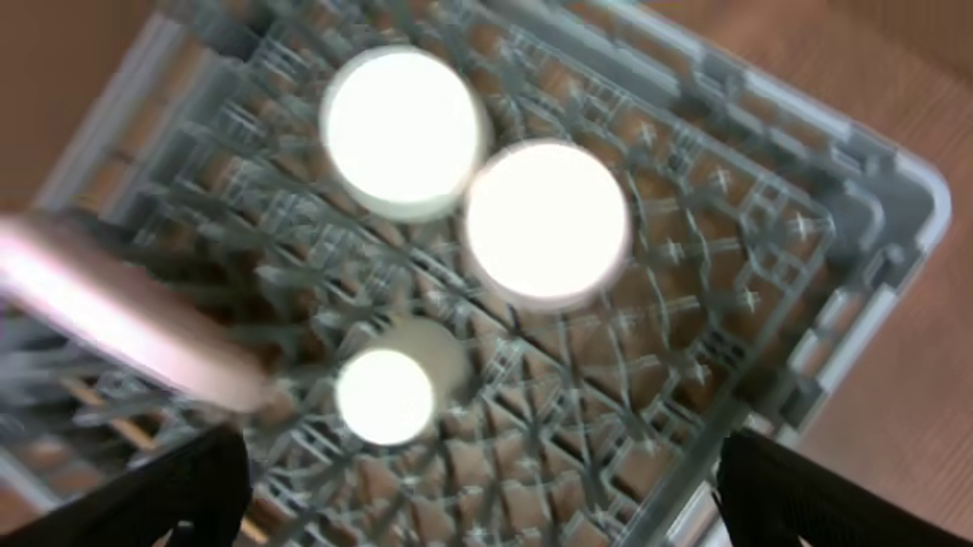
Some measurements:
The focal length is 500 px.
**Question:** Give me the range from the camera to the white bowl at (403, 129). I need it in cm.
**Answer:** 31.4 centimeters

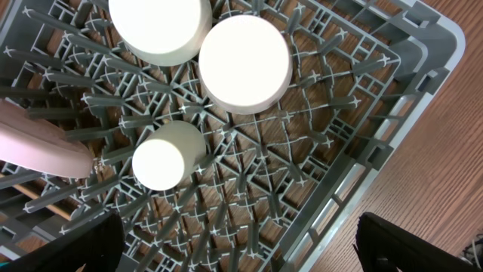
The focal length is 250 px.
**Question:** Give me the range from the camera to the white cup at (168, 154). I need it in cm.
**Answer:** 25.7 centimeters

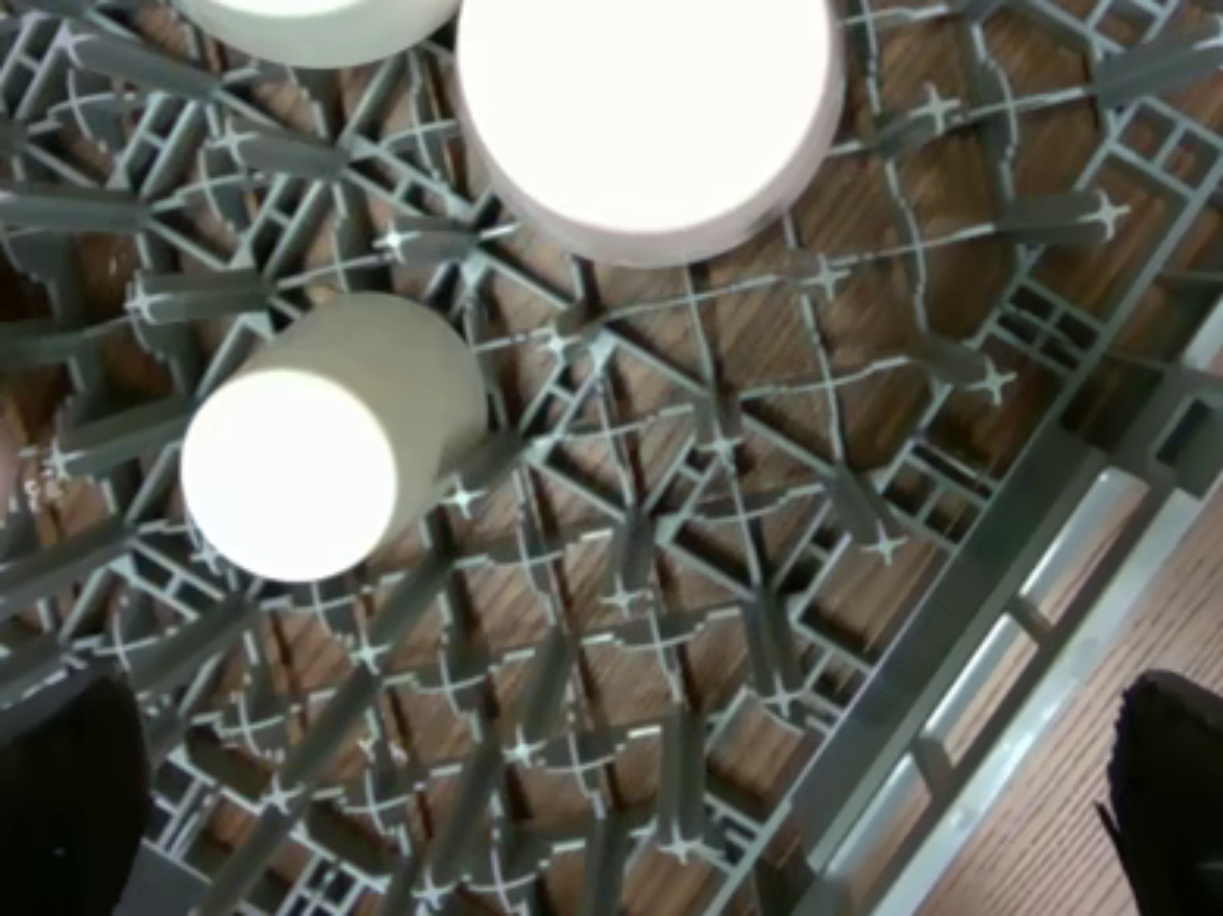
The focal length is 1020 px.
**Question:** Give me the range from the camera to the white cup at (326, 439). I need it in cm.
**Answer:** 25.7 centimeters

